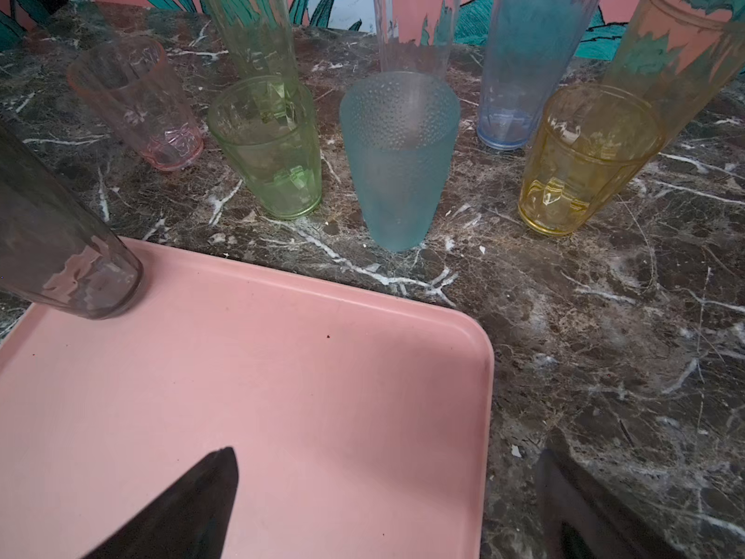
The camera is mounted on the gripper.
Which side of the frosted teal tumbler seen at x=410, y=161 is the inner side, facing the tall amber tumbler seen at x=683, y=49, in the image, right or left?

right

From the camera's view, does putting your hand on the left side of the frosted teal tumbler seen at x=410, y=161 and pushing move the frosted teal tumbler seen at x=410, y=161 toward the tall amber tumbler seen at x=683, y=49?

yes

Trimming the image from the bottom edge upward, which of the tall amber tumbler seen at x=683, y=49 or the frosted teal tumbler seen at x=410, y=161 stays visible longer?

the tall amber tumbler

